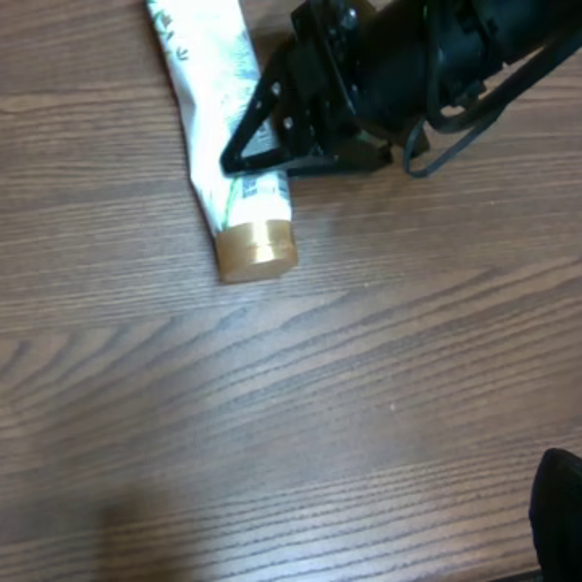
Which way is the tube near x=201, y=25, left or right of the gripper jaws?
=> left
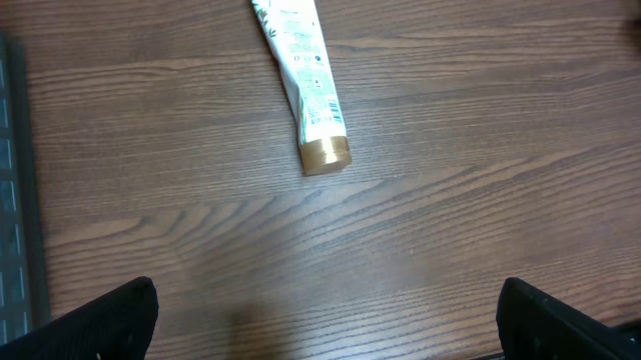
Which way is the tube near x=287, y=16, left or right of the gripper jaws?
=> left
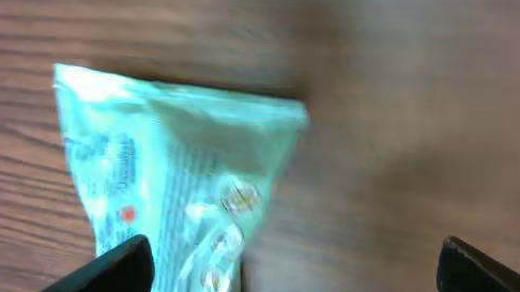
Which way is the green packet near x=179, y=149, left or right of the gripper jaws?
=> left
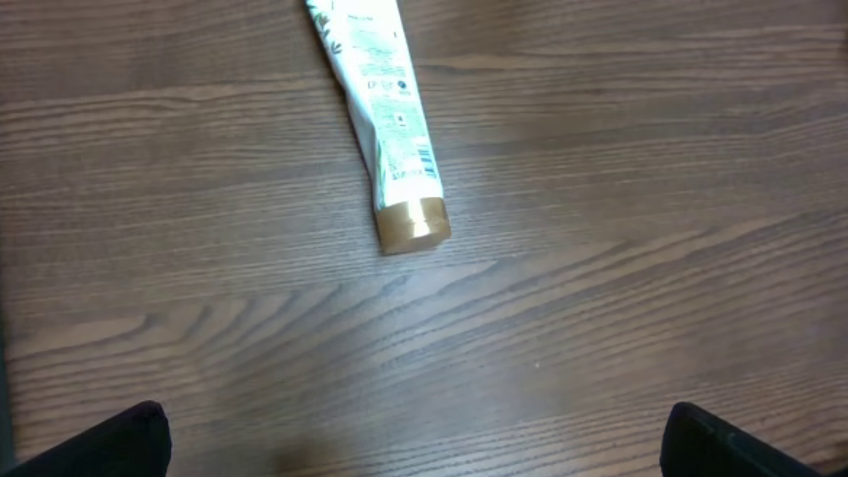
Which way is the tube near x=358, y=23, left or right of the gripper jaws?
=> left
